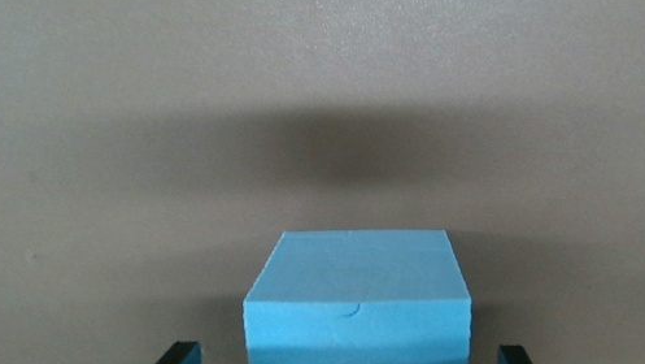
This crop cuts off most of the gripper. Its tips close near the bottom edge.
> What's the range from the camera to the block located at (357, 360), in inches? Answer in a sentence.
I'd say 5.4 inches.
